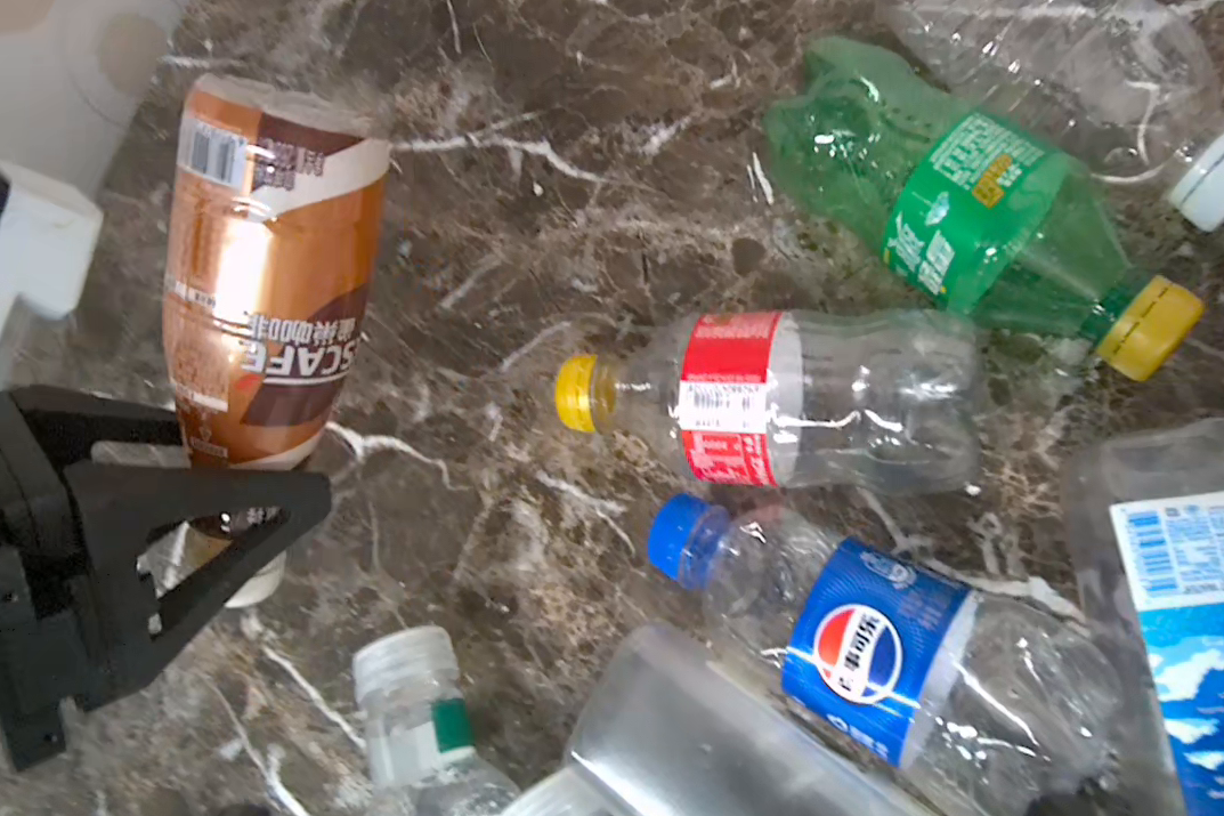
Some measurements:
To drag a cursor across this photo from the brown bottle at (281, 166) to the green bottle at (981, 213), which way would you move the mouse, left or right? Answer: right
In a horizontally flipped copy of this photo, which side would the green bottle at (981, 213) be on compared with the brown bottle at (281, 166), left or right? Answer: left
